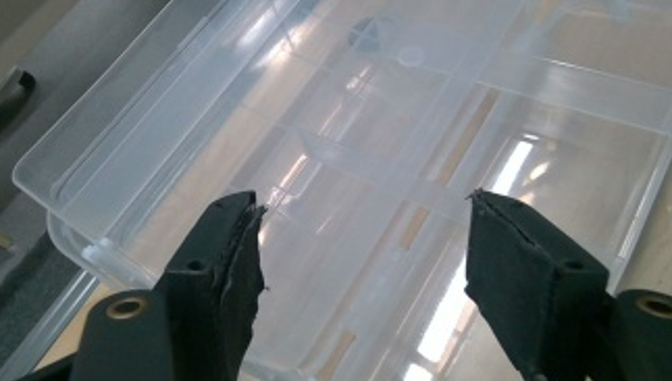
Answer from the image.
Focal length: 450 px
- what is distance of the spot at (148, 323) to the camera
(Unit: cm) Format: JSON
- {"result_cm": 6.3}
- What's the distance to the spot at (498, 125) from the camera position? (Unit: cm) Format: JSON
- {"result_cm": 37.7}
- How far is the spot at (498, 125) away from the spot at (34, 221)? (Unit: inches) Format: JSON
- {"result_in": 53.4}
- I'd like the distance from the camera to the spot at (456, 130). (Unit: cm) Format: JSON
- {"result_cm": 38.5}
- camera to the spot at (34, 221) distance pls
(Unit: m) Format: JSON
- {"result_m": 1.270}
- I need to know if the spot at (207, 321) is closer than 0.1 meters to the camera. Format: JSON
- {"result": true}
